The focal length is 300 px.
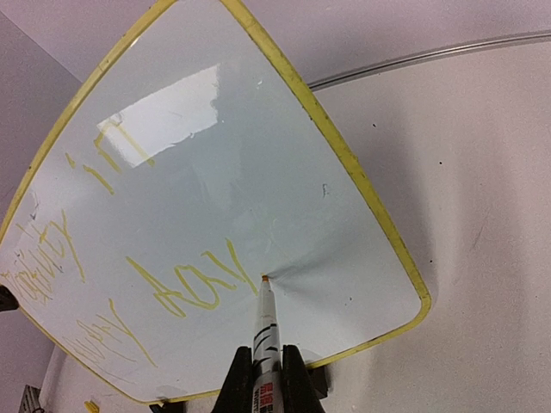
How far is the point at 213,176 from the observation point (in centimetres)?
12.7

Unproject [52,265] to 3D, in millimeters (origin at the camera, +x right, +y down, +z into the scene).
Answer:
(-148, 40, 163)

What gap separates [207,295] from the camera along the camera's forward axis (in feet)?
0.517

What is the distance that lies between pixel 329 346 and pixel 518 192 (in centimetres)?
17.6

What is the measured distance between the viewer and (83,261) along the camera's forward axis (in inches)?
6.16

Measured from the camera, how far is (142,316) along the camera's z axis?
17.2 cm

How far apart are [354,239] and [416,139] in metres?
0.172

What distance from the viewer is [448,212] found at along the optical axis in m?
0.197

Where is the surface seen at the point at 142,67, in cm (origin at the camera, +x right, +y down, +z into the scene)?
(-5.3, -5.8, 10.6)

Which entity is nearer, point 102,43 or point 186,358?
point 186,358

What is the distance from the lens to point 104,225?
14.3 centimetres

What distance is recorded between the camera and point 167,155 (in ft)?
0.405

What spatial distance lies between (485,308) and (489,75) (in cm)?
23.7

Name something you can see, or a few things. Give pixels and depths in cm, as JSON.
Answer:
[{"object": "slim marker", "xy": [265, 331], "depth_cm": 10.2}]

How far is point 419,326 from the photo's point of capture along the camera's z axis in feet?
0.552

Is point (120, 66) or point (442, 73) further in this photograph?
point (442, 73)

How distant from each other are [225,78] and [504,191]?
0.208 m

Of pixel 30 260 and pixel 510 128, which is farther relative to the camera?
pixel 510 128
